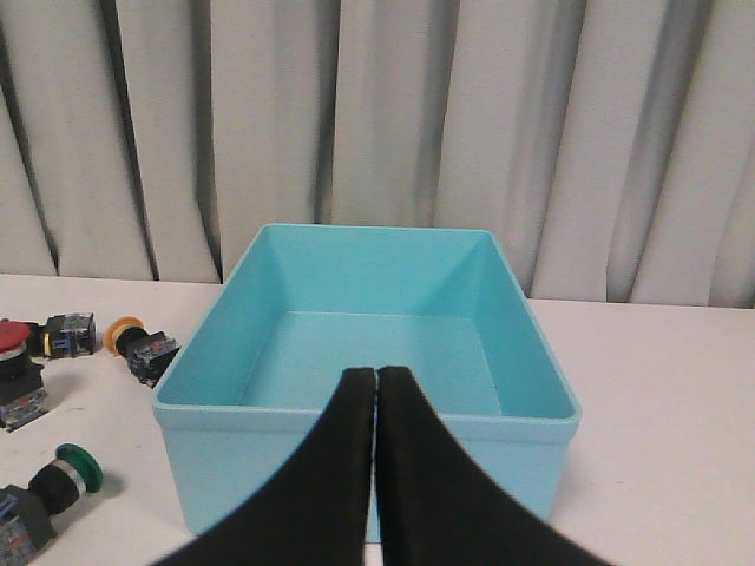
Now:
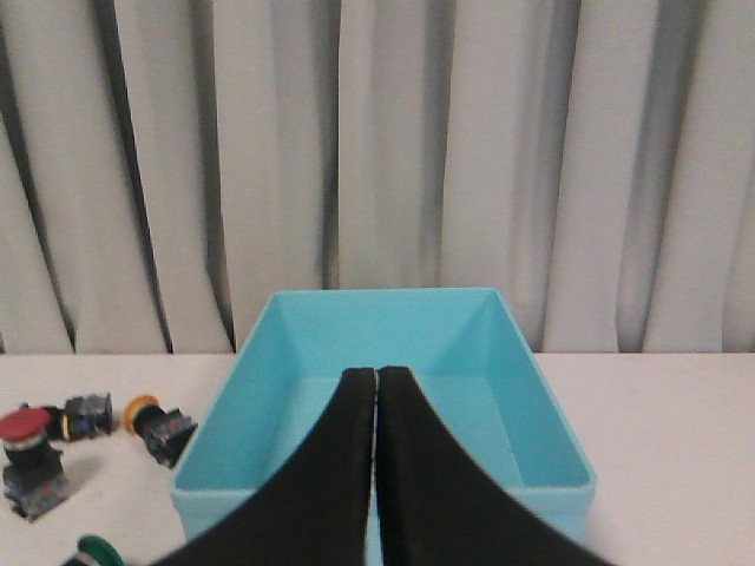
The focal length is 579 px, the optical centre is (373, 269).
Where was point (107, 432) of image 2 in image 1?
[90, 350]
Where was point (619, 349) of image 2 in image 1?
[608, 297]
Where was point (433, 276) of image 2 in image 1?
[428, 215]
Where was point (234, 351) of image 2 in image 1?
[220, 280]
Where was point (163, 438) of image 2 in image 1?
[146, 358]
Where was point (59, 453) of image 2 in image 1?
[40, 367]
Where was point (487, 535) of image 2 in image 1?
on the gripper
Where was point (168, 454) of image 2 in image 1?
[150, 373]
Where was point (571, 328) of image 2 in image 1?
[562, 276]
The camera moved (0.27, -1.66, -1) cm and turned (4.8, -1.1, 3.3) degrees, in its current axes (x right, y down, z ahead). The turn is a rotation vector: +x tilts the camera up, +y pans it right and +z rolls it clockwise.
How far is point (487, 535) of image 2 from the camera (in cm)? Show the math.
Match in image 1: it moves with the camera, so can't triangulate
Depth ≈ 6.1 cm
